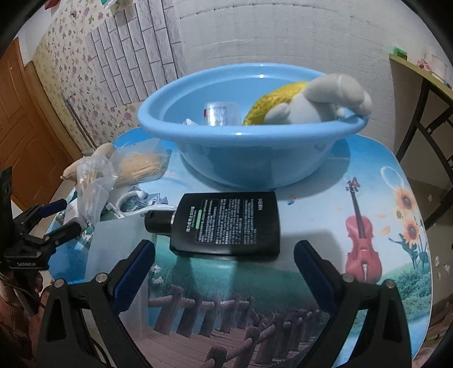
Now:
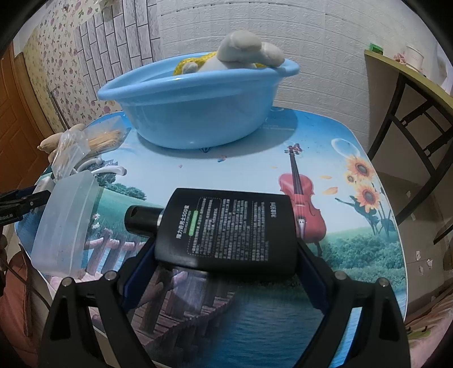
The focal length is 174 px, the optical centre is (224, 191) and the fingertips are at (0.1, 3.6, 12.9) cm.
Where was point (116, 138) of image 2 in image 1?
[158, 164]
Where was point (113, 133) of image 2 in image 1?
[153, 158]
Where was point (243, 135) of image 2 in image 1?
[310, 173]
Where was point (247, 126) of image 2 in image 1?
[315, 163]
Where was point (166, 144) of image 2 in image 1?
[225, 181]
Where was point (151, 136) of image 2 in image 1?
[207, 172]
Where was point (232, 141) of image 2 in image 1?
[300, 179]
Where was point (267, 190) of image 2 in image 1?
[338, 236]
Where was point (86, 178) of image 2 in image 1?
[136, 223]
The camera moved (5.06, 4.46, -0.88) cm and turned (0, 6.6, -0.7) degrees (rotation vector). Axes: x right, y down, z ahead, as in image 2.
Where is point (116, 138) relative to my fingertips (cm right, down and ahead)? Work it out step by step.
Match in image 1: (158, 164)
Lens distortion: too large to triangulate
Depth ≈ 22.1 cm
Right of the camera ≈ -16.6 cm
Down from the camera ≈ -8.2 cm
From the fingertips = (right, down, depth) - fingertips = (-16.6, -8.2, 22.1) - (0.1, 3.6, 12.9) = (-16.7, -11.8, 9.2) cm
Between the fingers? no
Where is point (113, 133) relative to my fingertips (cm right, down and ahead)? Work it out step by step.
Match in image 1: (153, 158)
Lens distortion: too large to triangulate
Depth ≈ 22.3 cm
Right of the camera ≈ -17.6 cm
Down from the camera ≈ -9.1 cm
From the fingertips = (right, down, depth) - fingertips = (-17.6, -9.1, 22.3) - (0.1, 3.6, 12.9) = (-17.7, -12.7, 9.4) cm
Between the fingers? no
